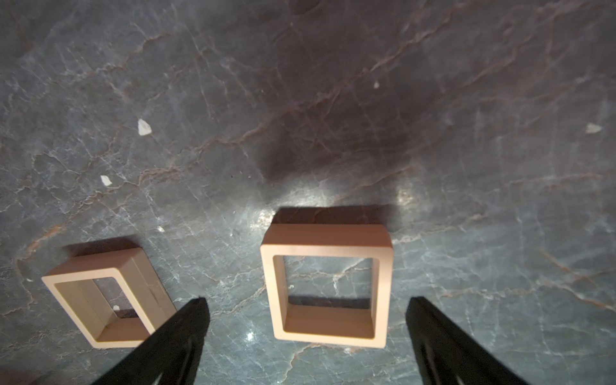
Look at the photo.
Query: Could you estimate how far pixel column 278, row 120 is from the camera (mm)? Return JSON.
Result: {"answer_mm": 111}
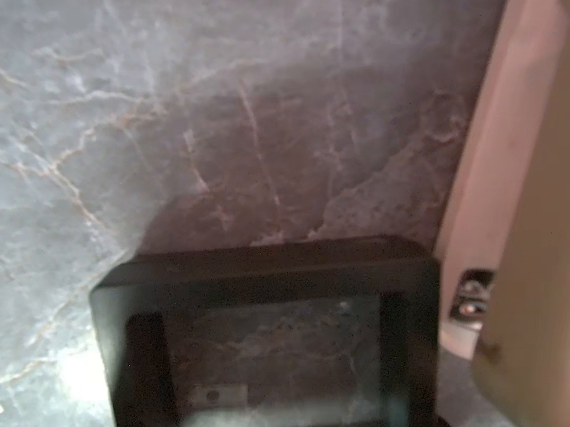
Query: Could you estimate how far pixel column 451, row 44 is from the camera (mm)? Return JSON.
Result: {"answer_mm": 83}
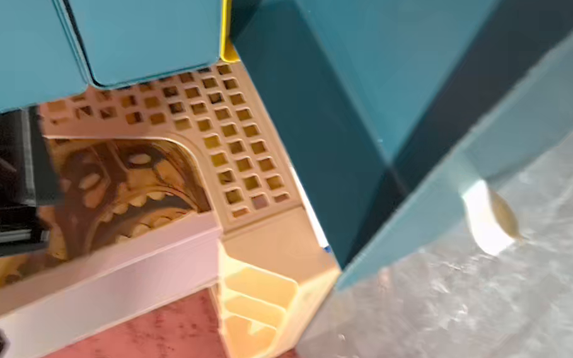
Query: Could you estimate how far pixel column 306, row 184 is from the camera (mm)? Return JSON.
Result: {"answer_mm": 239}
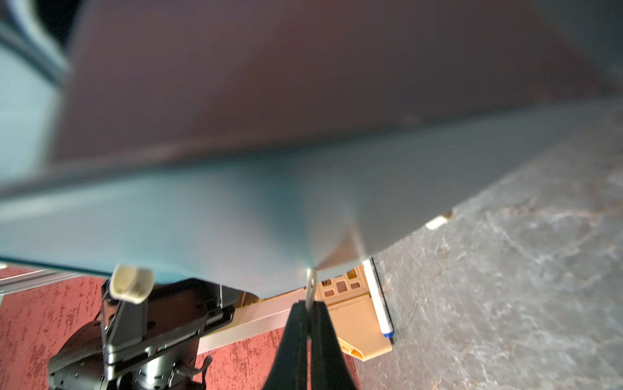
Query: Could you estimate how far pixel column 132, row 338 is from the camera (mm)? Return JSON.
Result: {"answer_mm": 162}
